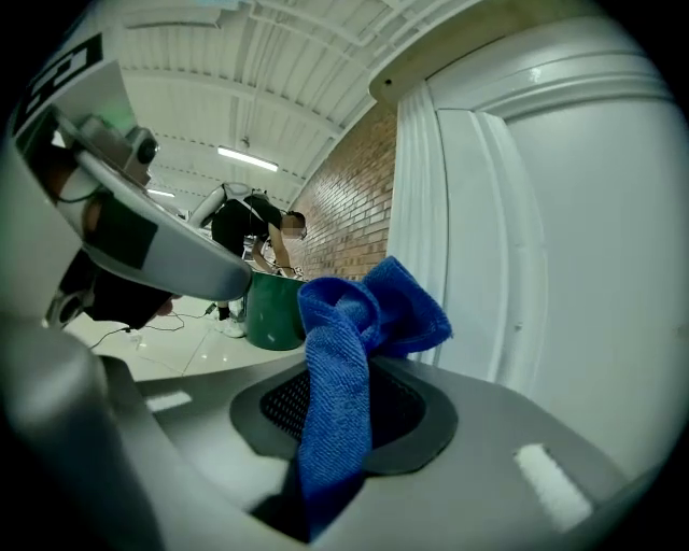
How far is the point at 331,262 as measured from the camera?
129.1cm

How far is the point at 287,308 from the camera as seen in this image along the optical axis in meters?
1.04

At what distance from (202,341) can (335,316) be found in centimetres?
128.0

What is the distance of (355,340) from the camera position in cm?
8.2

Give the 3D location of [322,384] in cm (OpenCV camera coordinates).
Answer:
(-1.2, 5.5, 7.1)

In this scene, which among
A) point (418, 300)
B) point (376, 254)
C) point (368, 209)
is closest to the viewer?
point (418, 300)

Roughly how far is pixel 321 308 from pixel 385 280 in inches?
1.65

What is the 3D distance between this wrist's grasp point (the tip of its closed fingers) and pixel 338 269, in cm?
106.0

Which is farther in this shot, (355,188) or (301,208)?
(301,208)

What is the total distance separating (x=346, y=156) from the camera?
155.1 centimetres

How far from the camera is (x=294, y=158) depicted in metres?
2.85

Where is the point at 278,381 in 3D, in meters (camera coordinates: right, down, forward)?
(-0.030, 0.048, 0.062)

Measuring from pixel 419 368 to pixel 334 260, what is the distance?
1.19m

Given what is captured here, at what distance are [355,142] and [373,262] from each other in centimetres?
143.5

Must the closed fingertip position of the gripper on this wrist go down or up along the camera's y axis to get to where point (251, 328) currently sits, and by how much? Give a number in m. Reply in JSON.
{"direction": "down", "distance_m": 0.341}

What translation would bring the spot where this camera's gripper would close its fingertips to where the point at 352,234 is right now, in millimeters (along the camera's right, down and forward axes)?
(53, -327, 995)

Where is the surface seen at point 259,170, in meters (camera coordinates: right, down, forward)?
(-2.021, -2.431, 3.193)

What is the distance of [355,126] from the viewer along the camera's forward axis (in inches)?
61.91

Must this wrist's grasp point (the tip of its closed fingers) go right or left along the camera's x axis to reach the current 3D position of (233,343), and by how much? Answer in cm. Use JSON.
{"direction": "left", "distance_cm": 78.2}

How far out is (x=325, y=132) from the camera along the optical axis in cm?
203.1

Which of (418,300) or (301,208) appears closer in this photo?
(418,300)

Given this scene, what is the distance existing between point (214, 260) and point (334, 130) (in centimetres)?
292.2

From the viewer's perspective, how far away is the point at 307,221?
87.83 inches

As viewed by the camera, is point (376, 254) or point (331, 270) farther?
point (331, 270)

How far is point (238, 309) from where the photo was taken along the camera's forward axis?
3.785ft

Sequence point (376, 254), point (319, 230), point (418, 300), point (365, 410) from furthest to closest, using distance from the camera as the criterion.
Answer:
point (319, 230) → point (376, 254) → point (418, 300) → point (365, 410)

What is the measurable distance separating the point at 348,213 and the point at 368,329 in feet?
4.05
